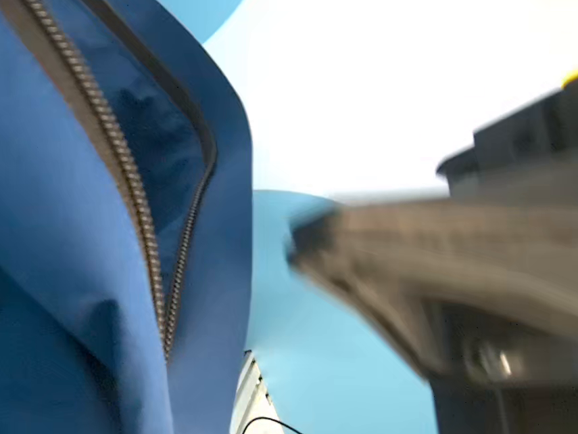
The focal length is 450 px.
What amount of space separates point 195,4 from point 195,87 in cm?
56.5

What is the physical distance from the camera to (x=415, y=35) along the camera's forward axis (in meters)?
0.701

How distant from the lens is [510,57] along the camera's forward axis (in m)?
0.695

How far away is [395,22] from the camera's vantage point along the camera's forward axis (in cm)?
70.0

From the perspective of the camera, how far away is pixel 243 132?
217mm

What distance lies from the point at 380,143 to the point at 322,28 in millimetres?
175

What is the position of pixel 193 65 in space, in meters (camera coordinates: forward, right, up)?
(0.222, -0.048, 0.068)

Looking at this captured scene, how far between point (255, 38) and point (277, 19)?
0.039m

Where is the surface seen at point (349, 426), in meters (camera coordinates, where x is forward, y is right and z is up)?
(0.795, 0.090, -0.322)

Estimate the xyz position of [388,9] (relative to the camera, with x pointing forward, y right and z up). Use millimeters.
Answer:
(698, 119, 259)

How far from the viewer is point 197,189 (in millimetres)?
192

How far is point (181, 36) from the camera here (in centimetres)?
22.1

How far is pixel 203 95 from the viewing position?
21.8 cm

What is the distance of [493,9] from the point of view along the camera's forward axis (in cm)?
68.9

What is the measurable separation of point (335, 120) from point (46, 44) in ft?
2.205

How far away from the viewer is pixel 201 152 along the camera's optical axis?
20.9 centimetres
